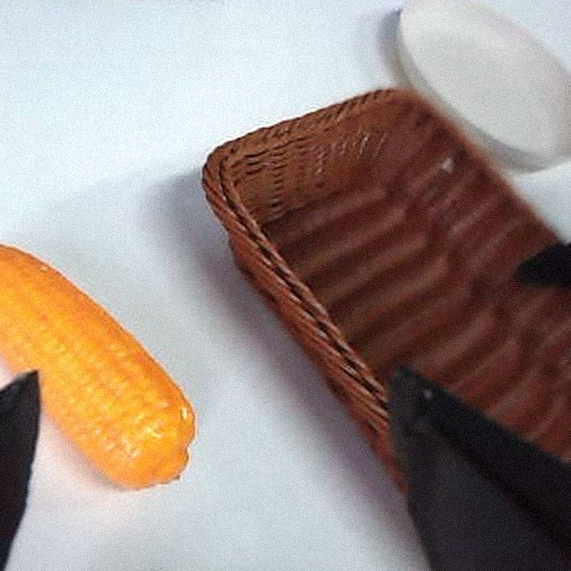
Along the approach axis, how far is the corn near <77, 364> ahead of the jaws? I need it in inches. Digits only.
7
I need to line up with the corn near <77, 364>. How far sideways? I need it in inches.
left: 2
